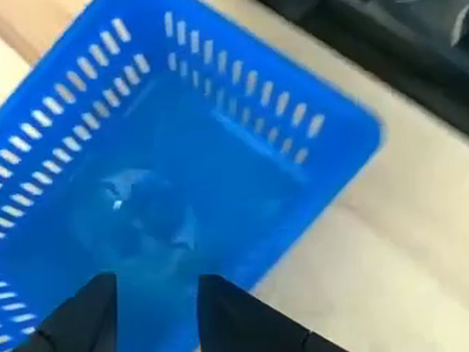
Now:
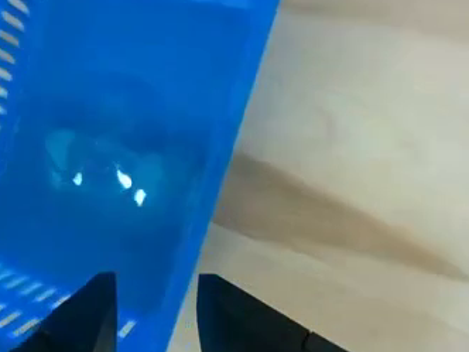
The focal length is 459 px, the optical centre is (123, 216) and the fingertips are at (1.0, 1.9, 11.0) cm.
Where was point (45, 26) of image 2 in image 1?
[133, 112]
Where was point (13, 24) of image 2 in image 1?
[109, 101]
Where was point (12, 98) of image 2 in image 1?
[79, 156]
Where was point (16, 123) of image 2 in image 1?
[71, 177]
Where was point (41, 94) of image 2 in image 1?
[102, 165]
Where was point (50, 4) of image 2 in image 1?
[145, 97]
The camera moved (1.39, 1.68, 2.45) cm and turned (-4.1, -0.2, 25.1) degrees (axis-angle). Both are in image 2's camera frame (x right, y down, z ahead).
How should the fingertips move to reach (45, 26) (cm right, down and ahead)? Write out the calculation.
Match in image 1: (133, 112)
Lens distortion: small
With the camera's turn undone = (133, 112) rotated by (4.1, 0.2, -25.1) degrees = (82, 83)
Disparity in y = 83 − 26 = 57 px
Pixels from centre = 83 − 216 = -133 px
Depth = (focal length × move down − pixels from centre × move ahead) / disparity = (459 × 1.68 − (-133) × 2.45) / 57 = (771.12 − (-325.85)) / 57 = 1096.97 / 57 = 19.2 cm
Right of the camera = (x − centre x) × depth / focal length = (45 − 123) × 19.2 / 459 = -3.3 cm
Down from the camera = (y − centre y) × depth / focal length = (26 − 216) × 19.2 / 459 = -7.9 cm
From the fingertips = (right, down, depth) − fingertips = (-3.3, -7.9, 19.2) − (1.0, 1.9, 11.0) = (-4.3, -9.8, 8.2) cm
Between the fingers? no
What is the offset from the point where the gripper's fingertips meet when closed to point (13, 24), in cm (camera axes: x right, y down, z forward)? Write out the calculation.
Match in image 1: (109, 101)
Lens distortion: small
With the camera's turn undone = (109, 101) rotated by (4.1, 0.2, -25.1) degrees = (55, 83)
Disparity in y = 83 − 24 = 59 px
Pixels from centre = 83 − 216 = -133 px
Depth = (focal length × move down − pixels from centre × move ahead) / disparity = (459 × 1.68 − (-133) × 2.45) / 59 = (771.12 − (-325.85)) / 59 = 1096.97 / 59 = 18.6 cm
Right of the camera = (x − centre x) × depth / focal length = (13 − 123) × 18.6 / 459 = -4.5 cm
Down from the camera = (y − centre y) × depth / focal length = (24 − 216) × 18.6 / 459 = -7.8 cm
From the fingertips = (right, down, depth) − fingertips = (-4.5, -7.8, 18.6) − (1.0, 1.9, 11.0) = (-5.5, -9.7, 7.6) cm
Between the fingers? no
